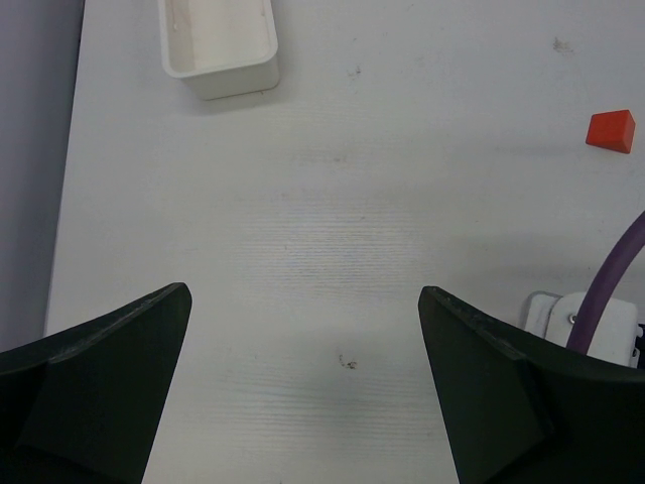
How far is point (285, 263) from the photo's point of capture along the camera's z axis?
1.168 feet

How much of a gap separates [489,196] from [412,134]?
0.09 m

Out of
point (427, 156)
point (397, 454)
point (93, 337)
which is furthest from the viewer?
point (427, 156)

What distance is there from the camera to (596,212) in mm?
341

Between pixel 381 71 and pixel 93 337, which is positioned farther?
pixel 381 71

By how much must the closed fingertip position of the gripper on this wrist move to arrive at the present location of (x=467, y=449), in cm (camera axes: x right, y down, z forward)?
(4.5, 3.7, -4.4)

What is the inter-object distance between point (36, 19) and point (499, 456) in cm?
55.5

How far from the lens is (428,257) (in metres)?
0.35

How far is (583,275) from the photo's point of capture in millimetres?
334

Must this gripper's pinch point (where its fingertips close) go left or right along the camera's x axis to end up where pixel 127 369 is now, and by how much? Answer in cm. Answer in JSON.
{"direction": "left", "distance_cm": 4.4}

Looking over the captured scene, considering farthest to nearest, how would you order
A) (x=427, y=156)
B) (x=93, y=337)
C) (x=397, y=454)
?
(x=427, y=156)
(x=397, y=454)
(x=93, y=337)

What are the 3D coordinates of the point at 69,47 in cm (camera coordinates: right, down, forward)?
(-28.0, -22.5, 43.6)

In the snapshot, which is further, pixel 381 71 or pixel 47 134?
pixel 47 134

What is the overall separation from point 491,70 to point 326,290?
0.26m

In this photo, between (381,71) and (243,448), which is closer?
(243,448)

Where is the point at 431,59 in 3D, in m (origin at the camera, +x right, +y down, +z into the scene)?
(0.108, -0.180, 0.373)

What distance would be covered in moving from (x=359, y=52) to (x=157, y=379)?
358 mm

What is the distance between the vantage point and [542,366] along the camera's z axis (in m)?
0.07

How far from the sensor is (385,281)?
34.7cm

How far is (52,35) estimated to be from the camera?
17.00 inches

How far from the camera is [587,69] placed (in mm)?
360

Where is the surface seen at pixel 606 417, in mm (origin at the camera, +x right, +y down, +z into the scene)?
(41, 24, 55)

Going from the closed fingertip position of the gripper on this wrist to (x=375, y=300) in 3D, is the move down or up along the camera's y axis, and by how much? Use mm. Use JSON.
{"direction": "down", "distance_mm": 29}

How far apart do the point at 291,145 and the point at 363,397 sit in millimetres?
236

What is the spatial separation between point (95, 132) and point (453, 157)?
34.9cm

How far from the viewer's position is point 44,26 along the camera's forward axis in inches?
16.64

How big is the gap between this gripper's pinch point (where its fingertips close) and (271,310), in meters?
0.21
